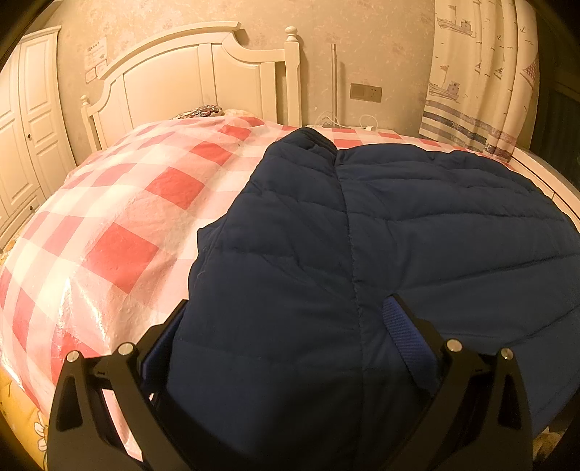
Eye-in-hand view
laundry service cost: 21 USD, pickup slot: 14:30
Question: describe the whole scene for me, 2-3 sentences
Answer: The view is a bedroom with a bed covered in a red and white checked spread, with a dark navy padded item piled on it. Two dark gripper fingers show at the bottom of the frame. Behind the bed are a cream headboard, a beige wall with a socket, a patterned curtain on the right and a white panelled wardrobe on the left.

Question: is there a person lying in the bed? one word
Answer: No

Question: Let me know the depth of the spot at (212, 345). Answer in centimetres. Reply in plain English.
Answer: 8.3 cm or so.

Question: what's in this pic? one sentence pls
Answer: A robot gripper is reaching toward a dark navy padded item lying on a bed in a bedroom.

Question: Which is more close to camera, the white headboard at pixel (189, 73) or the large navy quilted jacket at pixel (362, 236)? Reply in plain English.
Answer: That would be the large navy quilted jacket.

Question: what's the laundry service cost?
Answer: The laundry service costs 21 USD.

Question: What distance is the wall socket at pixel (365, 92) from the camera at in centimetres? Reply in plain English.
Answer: Close to 93.1 cm.

